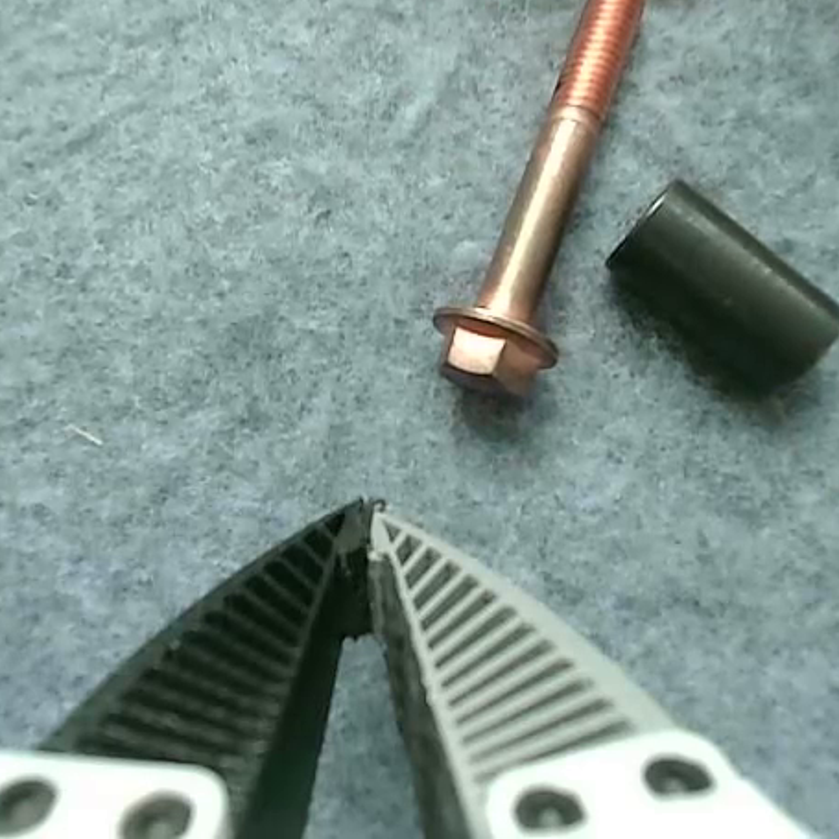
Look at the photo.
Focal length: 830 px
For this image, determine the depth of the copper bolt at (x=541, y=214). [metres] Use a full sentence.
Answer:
The distance between the lens and the copper bolt at (x=541, y=214) is 0.134 m.
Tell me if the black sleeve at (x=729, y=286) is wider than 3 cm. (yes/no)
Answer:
No
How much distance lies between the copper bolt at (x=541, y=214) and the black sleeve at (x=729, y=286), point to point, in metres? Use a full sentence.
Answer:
The actual distance between the copper bolt at (x=541, y=214) and the black sleeve at (x=729, y=286) is close to 0.031 m.
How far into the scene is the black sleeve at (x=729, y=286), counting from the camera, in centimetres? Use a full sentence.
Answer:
Looking through the camera, the black sleeve at (x=729, y=286) is about 12.7 cm away.
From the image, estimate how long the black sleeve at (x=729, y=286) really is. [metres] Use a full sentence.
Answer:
The longest side of the black sleeve at (x=729, y=286) is approximately 0.034 m.
